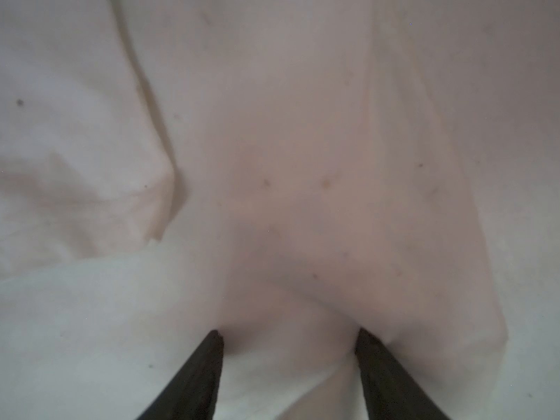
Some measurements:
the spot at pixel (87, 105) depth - 92 millimeters.
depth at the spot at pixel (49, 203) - 97 millimeters.
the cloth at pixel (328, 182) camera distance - 89 millimeters.
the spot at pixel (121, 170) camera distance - 94 millimeters.
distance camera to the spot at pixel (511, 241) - 83 millimeters.
